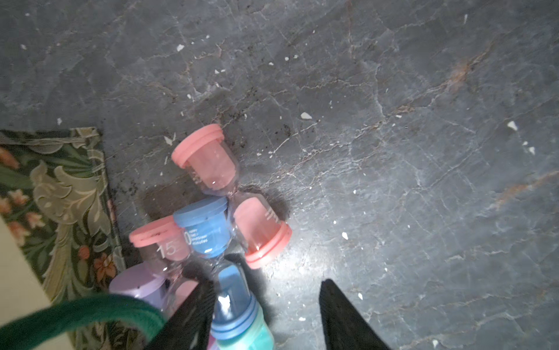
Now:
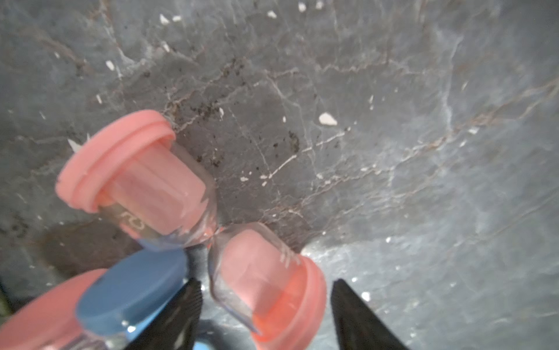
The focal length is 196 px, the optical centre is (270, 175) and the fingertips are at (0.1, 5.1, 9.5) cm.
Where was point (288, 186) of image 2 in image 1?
[285, 157]
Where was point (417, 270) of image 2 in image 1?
[379, 214]
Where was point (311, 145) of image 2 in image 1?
[297, 131]
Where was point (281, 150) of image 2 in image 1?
[280, 136]
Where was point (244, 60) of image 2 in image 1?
[257, 88]
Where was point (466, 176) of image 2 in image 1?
[401, 145]
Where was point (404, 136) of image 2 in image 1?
[354, 122]
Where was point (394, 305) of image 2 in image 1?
[367, 243]
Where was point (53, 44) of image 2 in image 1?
[163, 88]
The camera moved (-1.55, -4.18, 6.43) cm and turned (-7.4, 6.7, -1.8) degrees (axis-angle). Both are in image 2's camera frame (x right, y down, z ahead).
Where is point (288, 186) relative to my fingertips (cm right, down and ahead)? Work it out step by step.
Match in image 1: (285, 157)
Lens distortion: small
Without the rotation = (285, 157) rotated by (7.4, -6.7, 1.8) degrees = (263, 131)
Disparity in y = 131 - 186 = -55 px
Pixels from centre = 131 - 175 = -44 px
Depth = (focal length * move down - pixels from centre * move ahead) / disparity = (196 * (-4.18) - (-44) * 6.43) / (-55) = (-819.28 - (-282.92)) / (-55) = -536.36 / (-55) = 9.8 cm
Right of the camera = (x - centre x) * depth / focal length = (288 - 270) * 9.8 / 196 = 0.9 cm
Down from the camera = (y - centre y) * depth / focal length = (186 - 175) * 9.8 / 196 = 0.6 cm
Offset = (right, down, depth) - fingertips = (0.9, 0.6, 9.8) - (0.1, 5.1, 9.5) = (0.8, -4.5, 0.3) cm
Would the fingertips close on that exact spot? no
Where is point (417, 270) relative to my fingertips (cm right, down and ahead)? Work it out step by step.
Match in image 1: (379, 214)
Lens distortion: small
Without the rotation = (379, 214) rotated by (7.4, -6.7, 1.8) degrees = (348, 190)
Disparity in y = 190 - 270 = -80 px
Pixels from centre = 190 - 175 = 15 px
Depth = (focal length * move down - pixels from centre * move ahead) / disparity = (196 * (-4.18) - 15 * 6.43) / (-80) = (-819.28 - 96.45) / (-80) = -915.73 / (-80) = 11.4 cm
Right of the camera ≈ 8.6 cm
Down from the camera ≈ 5.2 cm
Offset = (right, down, depth) - fingertips = (8.6, 5.2, 11.4) - (0.1, 5.1, 9.5) = (8.5, 0.1, 1.9) cm
Would the fingertips close on that exact spot? no
